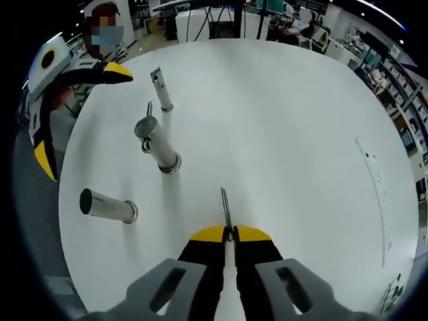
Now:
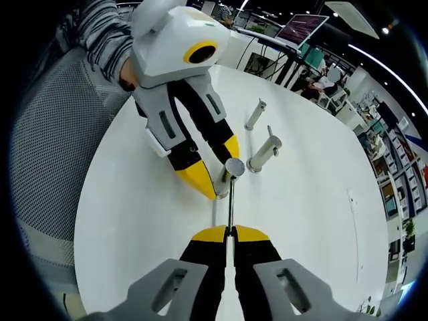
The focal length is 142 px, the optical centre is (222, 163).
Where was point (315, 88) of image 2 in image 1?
[291, 34]
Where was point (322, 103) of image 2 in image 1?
[304, 46]
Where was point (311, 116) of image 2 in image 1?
[281, 56]
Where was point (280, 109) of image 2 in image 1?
[227, 63]
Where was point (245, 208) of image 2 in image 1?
[166, 230]
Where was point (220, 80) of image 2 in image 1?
[148, 67]
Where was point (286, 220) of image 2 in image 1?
hidden
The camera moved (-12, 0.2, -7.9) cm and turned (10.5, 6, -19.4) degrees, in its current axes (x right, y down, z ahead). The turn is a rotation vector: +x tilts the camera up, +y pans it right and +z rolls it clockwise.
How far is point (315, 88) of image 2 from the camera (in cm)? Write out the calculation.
In image 1: (291, 34)
Lens distortion: too large to triangulate
Depth by eye ≈ 164.1 cm
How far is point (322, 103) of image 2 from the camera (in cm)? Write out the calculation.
In image 1: (304, 46)
Lens distortion: too large to triangulate
Depth by eye ≈ 183.2 cm
